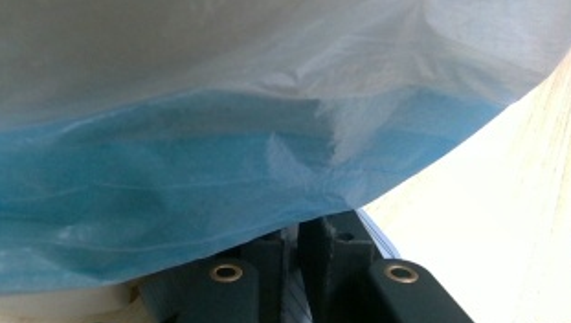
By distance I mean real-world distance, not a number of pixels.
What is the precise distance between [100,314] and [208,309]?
44 millimetres

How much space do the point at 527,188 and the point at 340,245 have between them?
0.114 meters

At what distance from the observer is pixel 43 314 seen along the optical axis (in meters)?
0.093

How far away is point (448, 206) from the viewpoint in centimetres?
14.4

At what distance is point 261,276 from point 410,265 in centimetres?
2.8

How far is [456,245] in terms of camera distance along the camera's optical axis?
0.134 m

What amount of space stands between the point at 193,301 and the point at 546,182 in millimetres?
151

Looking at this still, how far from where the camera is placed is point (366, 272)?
72 mm

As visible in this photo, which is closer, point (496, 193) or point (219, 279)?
point (219, 279)

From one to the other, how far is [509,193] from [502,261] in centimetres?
3.1

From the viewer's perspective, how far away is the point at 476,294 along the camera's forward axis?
123 mm

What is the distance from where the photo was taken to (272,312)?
7.6 centimetres

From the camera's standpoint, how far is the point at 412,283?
6.7 cm

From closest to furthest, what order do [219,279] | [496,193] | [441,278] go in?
[219,279] → [441,278] → [496,193]

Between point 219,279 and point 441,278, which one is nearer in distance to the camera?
point 219,279

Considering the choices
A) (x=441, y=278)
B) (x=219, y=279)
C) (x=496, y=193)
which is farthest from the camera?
(x=496, y=193)

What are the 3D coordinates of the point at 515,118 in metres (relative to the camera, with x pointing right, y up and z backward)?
(0.099, 0.018, -0.182)

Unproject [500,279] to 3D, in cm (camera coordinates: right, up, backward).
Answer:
(6.7, -3.7, -12.8)

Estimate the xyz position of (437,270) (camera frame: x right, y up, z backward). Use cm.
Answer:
(4.7, -3.4, -12.6)

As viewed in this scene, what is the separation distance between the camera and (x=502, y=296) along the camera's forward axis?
0.407ft

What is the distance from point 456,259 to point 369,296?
74 mm

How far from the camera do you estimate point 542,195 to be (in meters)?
0.154
